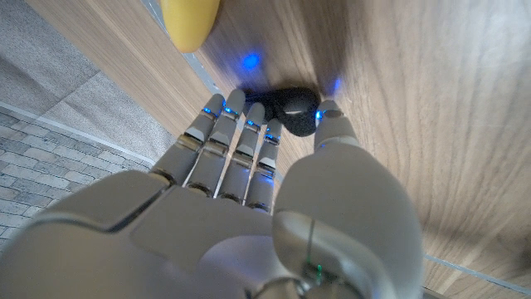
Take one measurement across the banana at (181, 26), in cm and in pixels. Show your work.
Physical size ≈ 3.1 cm
Edges: (165, 26), (212, 26)
Size in pixels = 212 - 165 = 47 px
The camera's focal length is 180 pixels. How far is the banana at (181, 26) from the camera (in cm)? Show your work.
Distance = focal length * physical size / size in pixels = 180 * 3.1 / 47 = 11.9 cm
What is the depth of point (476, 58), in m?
0.090
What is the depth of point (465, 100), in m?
0.106
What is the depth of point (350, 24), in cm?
10.3
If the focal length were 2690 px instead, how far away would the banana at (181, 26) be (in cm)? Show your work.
Distance = focal length * physical size / size in pixels = 2690 * 3.1 / 47 = 177.4 cm
